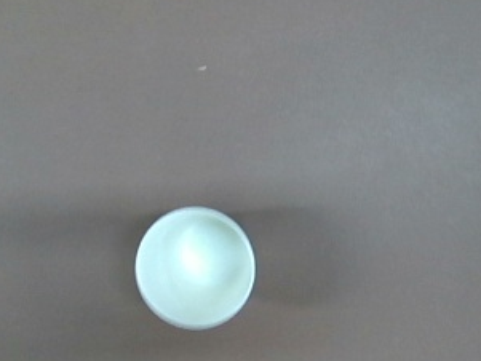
Please work out how wide the cup is. (Unit: cm) Reply in plain English.
Best guess: 7.5 centimetres.
What's the camera's distance to the cup (cm)? Reply in plain English.
41.2 centimetres, roughly.
